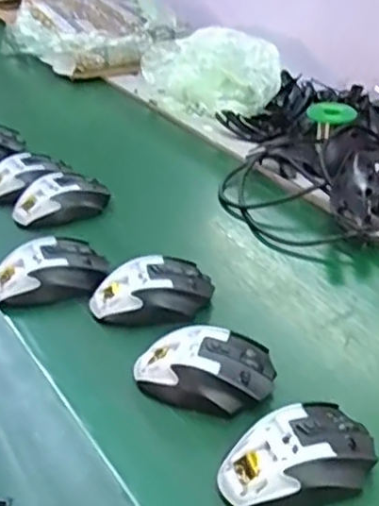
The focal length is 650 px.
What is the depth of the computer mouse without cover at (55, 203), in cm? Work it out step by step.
Edge pixels: (11, 214), (110, 192)
Physical size ~ 12.4 cm
Size in the image = sqrt((110 - 11)**2 + (214 - 192)**2) = 101 px
Depth = focal length * physical size / size in the image = 650 * 12.4 / 101 = 79.8 cm
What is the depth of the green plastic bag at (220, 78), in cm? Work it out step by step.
Edge pixels: (141, 69), (281, 69)
Physical size ~ 24.1 cm
Size in the image = 281 - 141 = 140 px
Depth = focal length * physical size / size in the image = 650 * 24.1 / 140 = 111.9 cm
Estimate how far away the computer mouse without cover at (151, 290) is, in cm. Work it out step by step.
Edge pixels: (89, 300), (214, 286)
Physical size ~ 12.4 cm
Size in the image = sqrt((214 - 89)**2 + (300 - 286)**2) = 126 px
Depth = focal length * physical size / size in the image = 650 * 12.4 / 126 = 64.0 cm
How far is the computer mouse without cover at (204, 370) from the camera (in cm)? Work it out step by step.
Edge pixels: (136, 360), (273, 389)
Physical size ~ 11.8 cm
Size in the image = sqrt((273 - 136)**2 + (389 - 360)**2) = 140 px
Depth = focal length * physical size / size in the image = 650 * 11.8 / 140 = 54.8 cm
